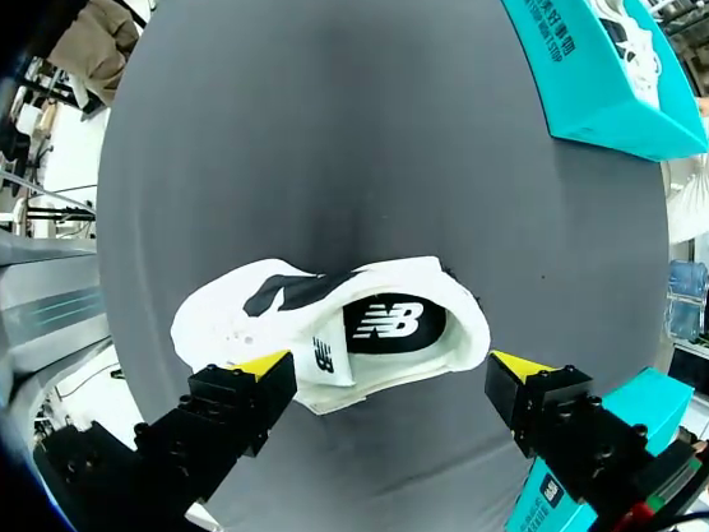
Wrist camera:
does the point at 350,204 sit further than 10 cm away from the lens Yes.
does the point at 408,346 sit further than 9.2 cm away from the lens Yes.
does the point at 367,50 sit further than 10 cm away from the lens Yes.
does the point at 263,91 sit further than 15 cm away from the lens Yes.
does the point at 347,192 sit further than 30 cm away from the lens No.
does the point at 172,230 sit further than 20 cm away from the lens Yes.
